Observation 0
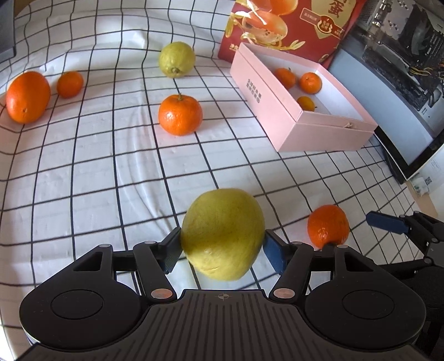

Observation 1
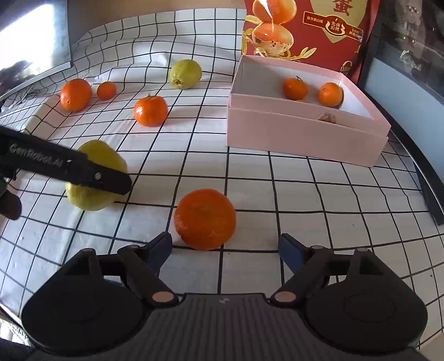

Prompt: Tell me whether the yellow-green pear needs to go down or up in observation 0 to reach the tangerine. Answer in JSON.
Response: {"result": "up"}

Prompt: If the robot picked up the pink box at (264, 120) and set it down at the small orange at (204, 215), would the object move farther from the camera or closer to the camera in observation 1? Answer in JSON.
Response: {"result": "closer"}

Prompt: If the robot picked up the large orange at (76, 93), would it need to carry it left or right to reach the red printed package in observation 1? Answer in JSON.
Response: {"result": "right"}

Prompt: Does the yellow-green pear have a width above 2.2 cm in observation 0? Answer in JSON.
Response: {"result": true}

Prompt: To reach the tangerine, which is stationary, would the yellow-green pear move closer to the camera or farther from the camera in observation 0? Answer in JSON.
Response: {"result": "farther"}

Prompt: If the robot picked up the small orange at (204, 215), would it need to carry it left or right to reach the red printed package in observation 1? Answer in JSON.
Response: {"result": "right"}

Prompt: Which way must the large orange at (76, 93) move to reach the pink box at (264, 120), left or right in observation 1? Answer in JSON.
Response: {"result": "right"}

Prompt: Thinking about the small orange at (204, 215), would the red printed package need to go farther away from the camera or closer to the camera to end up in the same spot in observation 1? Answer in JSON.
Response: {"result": "closer"}

